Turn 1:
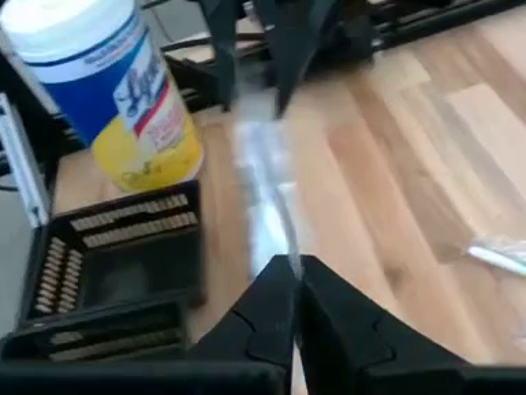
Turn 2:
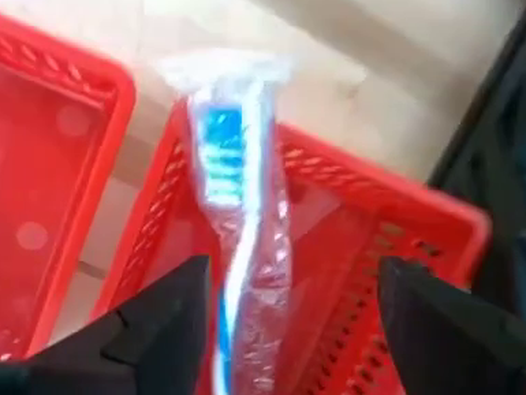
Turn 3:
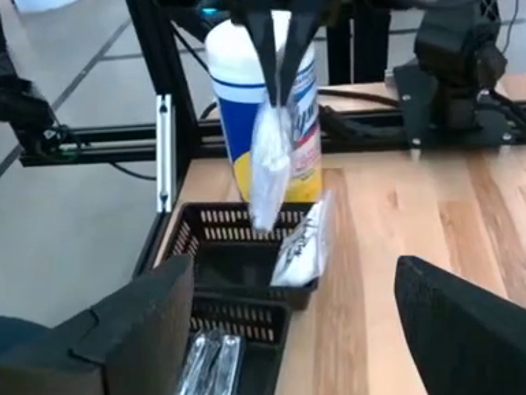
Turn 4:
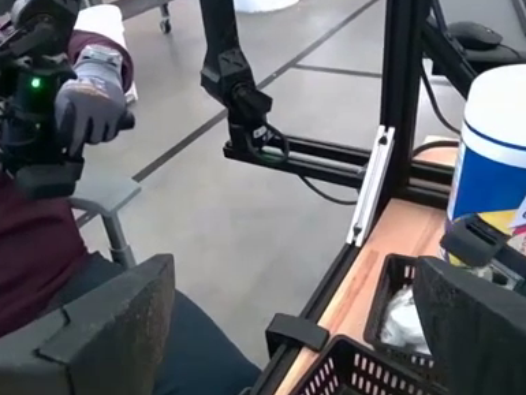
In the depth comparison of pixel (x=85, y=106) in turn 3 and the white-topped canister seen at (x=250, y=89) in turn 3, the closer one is the white-topped canister seen at (x=250, y=89) in turn 3.
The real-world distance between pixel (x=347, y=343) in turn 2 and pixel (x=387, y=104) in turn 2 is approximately 10 centimeters.
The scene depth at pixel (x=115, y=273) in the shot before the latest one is 161 centimeters.
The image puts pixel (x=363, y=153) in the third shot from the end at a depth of 19 centimeters.
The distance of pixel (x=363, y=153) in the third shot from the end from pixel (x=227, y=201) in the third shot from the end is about 9 centimeters.
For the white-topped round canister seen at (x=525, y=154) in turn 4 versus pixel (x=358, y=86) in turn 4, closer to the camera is the white-topped round canister seen at (x=525, y=154) in turn 4.
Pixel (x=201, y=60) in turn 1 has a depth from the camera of 61 centimeters.
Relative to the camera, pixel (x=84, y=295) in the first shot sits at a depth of 42 centimeters.
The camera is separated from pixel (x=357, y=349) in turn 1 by 6 centimeters.
